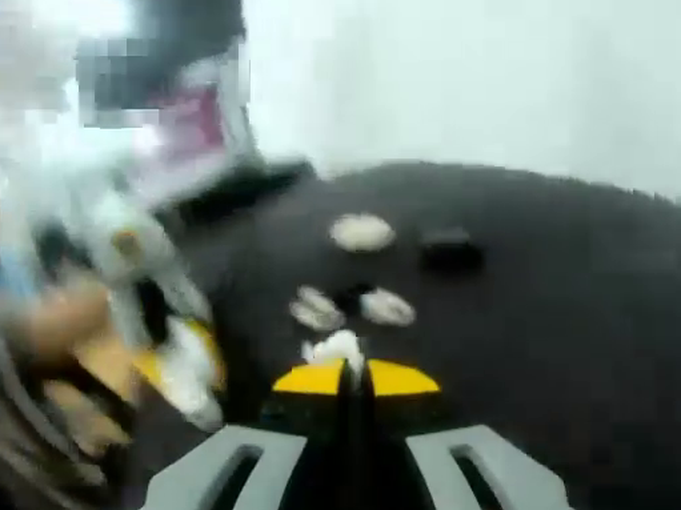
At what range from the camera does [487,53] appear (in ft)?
1.288

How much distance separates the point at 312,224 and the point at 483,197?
10.41 inches

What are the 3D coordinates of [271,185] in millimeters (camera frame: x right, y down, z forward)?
(-323, -315, 1247)

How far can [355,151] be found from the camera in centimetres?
97.1

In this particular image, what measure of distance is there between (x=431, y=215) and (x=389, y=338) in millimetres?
225

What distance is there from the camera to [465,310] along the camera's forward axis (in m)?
0.184

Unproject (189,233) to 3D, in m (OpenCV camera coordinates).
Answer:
(-0.355, -0.044, 0.595)

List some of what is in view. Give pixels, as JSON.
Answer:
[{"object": "earphone", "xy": [332, 348]}]

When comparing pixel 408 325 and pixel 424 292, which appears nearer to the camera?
pixel 408 325

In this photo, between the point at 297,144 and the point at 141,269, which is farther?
the point at 297,144

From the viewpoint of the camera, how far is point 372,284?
24.8 cm

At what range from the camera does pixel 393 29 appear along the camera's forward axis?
1.785 ft

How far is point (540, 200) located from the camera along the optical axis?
0.317m

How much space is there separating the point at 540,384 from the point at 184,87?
2.884 feet

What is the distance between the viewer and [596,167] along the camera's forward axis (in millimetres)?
319

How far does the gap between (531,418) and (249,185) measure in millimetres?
1253

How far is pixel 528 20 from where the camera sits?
10.91 inches

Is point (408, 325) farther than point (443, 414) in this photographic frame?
Yes
